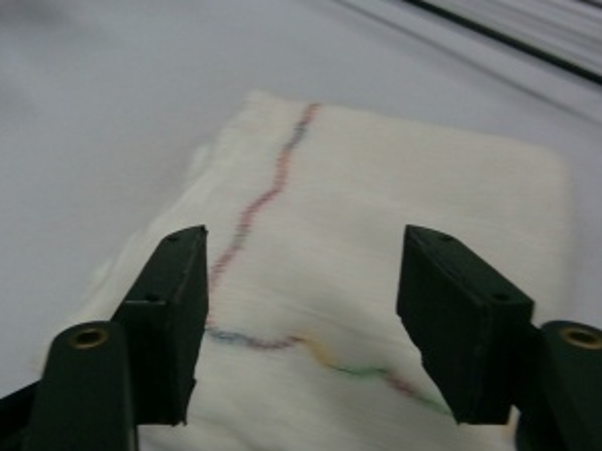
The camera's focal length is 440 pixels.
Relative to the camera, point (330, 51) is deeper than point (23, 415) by 173 mm.
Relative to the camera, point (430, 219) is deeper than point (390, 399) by 37 mm.
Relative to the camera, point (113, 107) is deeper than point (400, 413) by 81 mm.
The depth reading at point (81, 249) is 164 mm.
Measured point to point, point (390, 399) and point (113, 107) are 182 mm apart.
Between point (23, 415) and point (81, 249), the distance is 117 mm.
